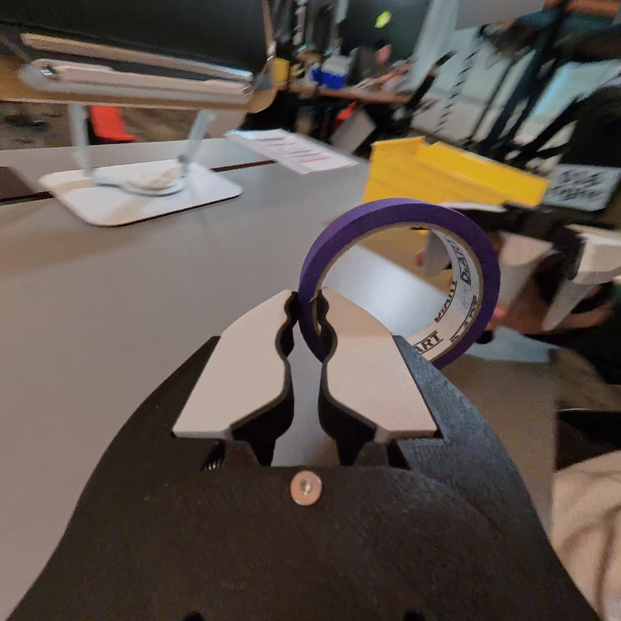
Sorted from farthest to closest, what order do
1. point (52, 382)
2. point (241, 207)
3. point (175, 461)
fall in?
point (241, 207) → point (52, 382) → point (175, 461)

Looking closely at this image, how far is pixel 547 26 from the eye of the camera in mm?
1088

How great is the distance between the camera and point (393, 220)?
0.355ft

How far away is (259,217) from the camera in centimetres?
39.6

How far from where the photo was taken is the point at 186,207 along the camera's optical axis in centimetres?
36.7

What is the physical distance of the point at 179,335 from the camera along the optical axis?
0.731ft

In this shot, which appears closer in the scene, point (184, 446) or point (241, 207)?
point (184, 446)

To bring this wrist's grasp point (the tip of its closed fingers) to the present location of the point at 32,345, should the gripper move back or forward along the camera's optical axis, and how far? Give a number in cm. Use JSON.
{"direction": "forward", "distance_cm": 4.9}

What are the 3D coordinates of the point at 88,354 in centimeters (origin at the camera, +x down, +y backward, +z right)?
(3.3, -19.6, -16.7)

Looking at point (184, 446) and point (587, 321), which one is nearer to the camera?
point (184, 446)

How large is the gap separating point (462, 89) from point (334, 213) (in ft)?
21.02

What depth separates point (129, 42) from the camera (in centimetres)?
23.8

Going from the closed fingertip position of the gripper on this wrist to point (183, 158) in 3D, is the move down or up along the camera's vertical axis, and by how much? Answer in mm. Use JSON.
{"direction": "up", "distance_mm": 237}

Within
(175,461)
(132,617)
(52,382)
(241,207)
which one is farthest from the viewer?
(241,207)

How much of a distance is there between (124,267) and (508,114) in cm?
181.2

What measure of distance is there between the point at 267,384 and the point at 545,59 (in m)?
1.83

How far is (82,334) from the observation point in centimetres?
20.7

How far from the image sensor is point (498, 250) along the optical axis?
200 mm

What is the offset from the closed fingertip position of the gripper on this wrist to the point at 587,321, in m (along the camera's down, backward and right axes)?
(0.019, -0.092, 0.252)

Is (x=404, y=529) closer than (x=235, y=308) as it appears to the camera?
Yes

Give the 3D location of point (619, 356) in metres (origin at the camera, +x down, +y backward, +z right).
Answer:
(0.046, -0.261, 0.309)

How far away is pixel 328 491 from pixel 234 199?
0.45 meters

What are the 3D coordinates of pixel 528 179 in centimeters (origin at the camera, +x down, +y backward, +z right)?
(-23.9, -47.6, 39.7)

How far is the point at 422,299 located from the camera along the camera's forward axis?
0.33 m

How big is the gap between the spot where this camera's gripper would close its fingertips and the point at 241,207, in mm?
319

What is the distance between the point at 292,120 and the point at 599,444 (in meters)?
2.90

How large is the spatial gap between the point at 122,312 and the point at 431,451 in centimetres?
25.8
